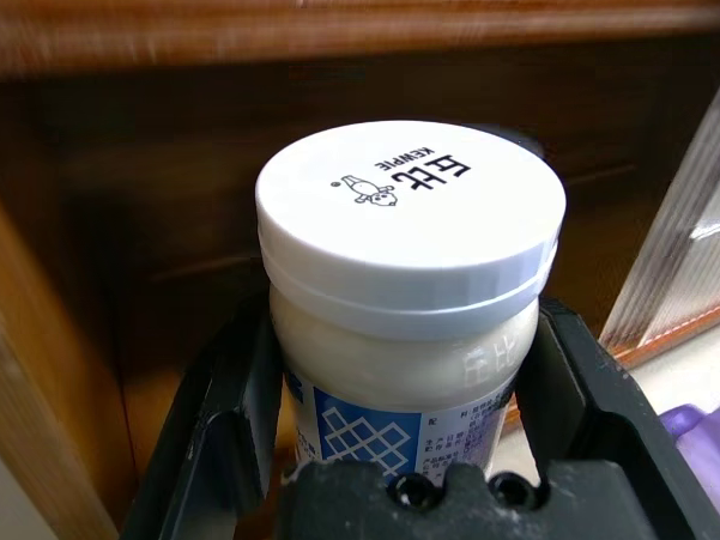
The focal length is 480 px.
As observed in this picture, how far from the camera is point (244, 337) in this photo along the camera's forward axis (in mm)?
81

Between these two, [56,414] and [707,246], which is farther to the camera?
[707,246]

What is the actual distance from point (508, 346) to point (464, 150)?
37 millimetres

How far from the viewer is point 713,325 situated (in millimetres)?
248

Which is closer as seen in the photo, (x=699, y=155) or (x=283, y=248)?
(x=283, y=248)

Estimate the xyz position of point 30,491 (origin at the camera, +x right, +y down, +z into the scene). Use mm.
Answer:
(-74, 50, 103)

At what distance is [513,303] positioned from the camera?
0.067 metres

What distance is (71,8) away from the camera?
3.08 inches

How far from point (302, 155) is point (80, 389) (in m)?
0.088

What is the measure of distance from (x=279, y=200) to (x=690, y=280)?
0.224 metres

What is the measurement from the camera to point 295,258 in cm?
6.5

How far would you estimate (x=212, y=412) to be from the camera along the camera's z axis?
6.7cm

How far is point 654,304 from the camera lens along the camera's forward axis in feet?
0.697

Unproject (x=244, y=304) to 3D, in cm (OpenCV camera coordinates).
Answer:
(-2.2, 0.7, 9.1)

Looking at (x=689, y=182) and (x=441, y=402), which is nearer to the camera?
(x=441, y=402)

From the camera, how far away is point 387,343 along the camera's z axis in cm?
6.7

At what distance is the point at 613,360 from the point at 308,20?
0.083m

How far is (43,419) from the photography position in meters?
0.094

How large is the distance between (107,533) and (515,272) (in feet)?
0.404

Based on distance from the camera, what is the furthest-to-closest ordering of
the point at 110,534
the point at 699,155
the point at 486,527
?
the point at 699,155
the point at 110,534
the point at 486,527

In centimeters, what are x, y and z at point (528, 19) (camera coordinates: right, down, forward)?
(4.1, -6.1, 11.2)

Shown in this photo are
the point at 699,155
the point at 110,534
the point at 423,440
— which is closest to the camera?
the point at 423,440

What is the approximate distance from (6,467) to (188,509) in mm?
65
